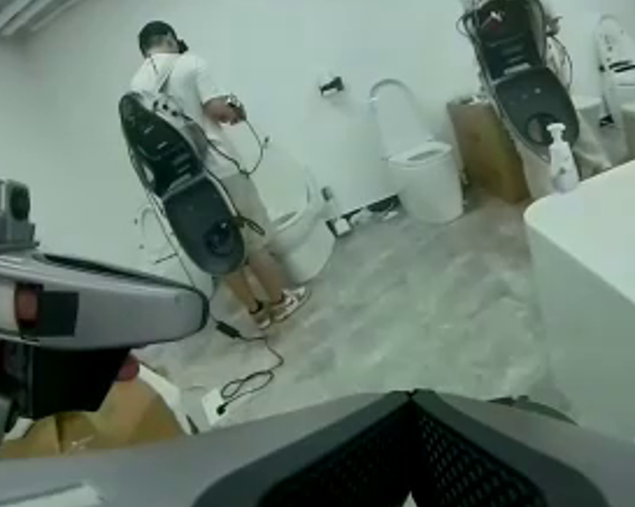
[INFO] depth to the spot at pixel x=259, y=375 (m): 1.61
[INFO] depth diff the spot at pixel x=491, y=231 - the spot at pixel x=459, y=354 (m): 0.59
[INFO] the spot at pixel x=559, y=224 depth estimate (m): 0.60
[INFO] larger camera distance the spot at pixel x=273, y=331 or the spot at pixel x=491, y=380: spot at pixel x=273, y=331
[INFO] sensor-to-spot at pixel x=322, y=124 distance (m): 2.50
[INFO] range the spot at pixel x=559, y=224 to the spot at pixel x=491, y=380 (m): 0.62
